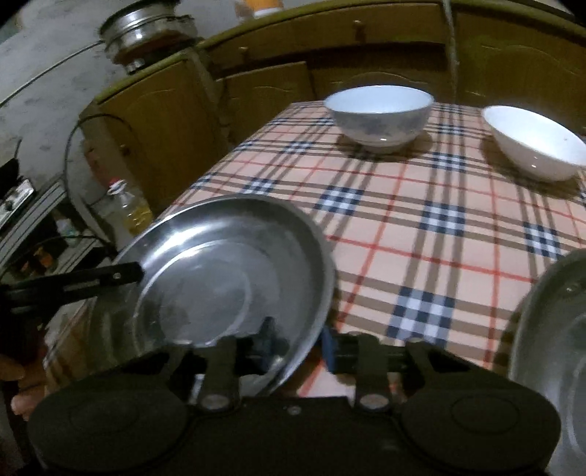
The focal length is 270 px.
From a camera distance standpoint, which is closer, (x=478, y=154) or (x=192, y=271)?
(x=192, y=271)

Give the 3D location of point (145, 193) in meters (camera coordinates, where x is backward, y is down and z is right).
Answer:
(-1.010, -0.268, -0.627)

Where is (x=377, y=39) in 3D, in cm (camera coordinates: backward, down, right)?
(-45.5, -49.8, 19.1)

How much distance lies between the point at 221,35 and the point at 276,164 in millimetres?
692

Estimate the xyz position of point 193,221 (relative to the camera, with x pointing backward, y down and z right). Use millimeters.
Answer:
(-262, -36, -103)

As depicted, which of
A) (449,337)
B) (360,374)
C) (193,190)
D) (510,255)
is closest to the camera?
(360,374)

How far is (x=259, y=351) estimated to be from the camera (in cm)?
9.4

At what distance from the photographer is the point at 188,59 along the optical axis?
2.333 ft

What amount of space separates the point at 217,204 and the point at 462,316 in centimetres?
23.2

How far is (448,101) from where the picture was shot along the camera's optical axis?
500mm

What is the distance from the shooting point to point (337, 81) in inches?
24.28

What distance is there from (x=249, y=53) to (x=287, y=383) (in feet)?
2.812

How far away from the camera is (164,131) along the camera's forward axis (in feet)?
2.834

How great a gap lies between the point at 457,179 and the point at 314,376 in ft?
0.782

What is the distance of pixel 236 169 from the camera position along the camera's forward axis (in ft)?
1.156

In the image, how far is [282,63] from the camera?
641 mm

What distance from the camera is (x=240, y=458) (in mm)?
39

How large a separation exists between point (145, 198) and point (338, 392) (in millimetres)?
1146

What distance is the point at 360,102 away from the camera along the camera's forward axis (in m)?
0.314

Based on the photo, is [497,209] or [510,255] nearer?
[510,255]

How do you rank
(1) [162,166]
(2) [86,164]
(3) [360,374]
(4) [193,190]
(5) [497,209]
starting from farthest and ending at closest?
(2) [86,164]
(1) [162,166]
(4) [193,190]
(5) [497,209]
(3) [360,374]

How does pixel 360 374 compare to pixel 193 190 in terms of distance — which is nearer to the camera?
pixel 360 374

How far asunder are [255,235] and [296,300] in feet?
0.286
